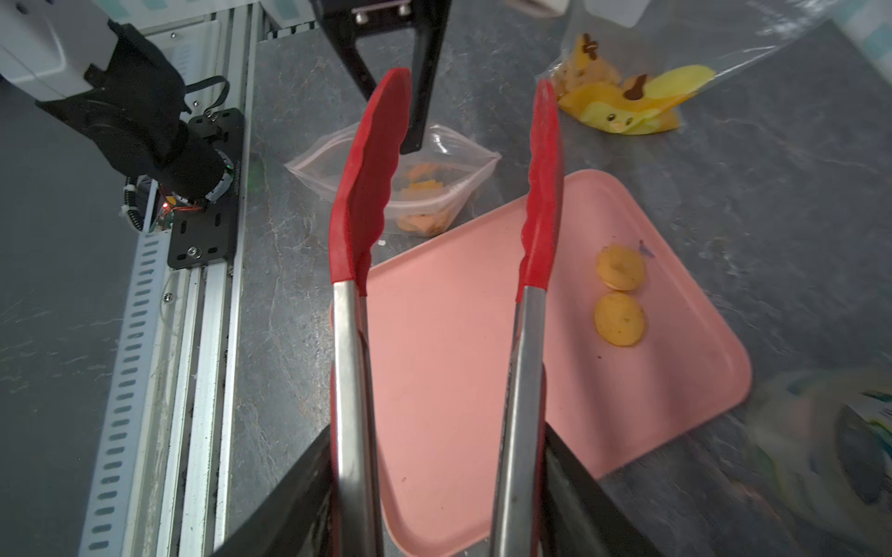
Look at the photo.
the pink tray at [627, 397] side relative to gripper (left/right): right
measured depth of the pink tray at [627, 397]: 25.2 centimeters
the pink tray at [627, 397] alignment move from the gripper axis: 15.1 centimeters to the right / 11.1 centimeters down
